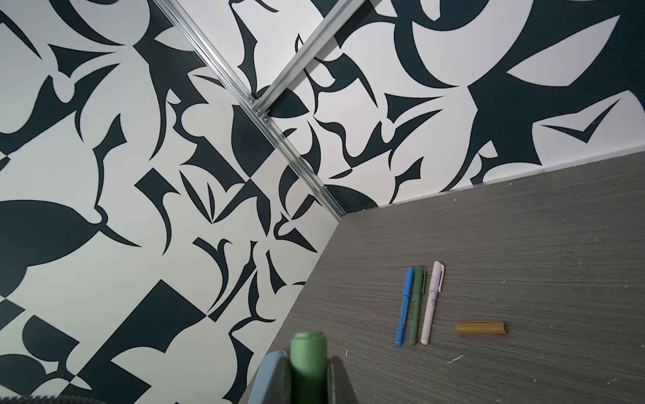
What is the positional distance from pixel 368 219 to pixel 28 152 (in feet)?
2.431

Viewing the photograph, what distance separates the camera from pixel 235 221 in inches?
27.60

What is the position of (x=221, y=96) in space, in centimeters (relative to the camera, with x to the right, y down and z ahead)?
(-28.4, -27.2, 73.8)

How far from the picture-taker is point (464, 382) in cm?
32.3

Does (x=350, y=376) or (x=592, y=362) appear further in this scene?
(x=350, y=376)

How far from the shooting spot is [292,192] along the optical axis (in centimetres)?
82.9

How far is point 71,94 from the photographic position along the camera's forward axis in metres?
0.531

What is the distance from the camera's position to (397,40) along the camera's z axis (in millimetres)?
497

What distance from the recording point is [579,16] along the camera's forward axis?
37.7cm

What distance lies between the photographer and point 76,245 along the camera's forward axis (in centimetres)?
49.1

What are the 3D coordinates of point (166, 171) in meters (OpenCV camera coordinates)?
(-0.374, -0.068, 0.617)

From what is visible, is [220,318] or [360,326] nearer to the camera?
[360,326]

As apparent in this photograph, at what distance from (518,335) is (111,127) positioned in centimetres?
79.8

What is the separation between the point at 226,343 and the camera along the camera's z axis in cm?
63.2

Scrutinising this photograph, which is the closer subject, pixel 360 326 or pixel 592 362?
pixel 592 362

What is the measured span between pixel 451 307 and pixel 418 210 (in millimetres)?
257

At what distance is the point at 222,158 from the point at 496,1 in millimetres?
619

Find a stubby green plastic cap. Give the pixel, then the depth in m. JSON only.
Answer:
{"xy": [307, 348], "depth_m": 0.082}
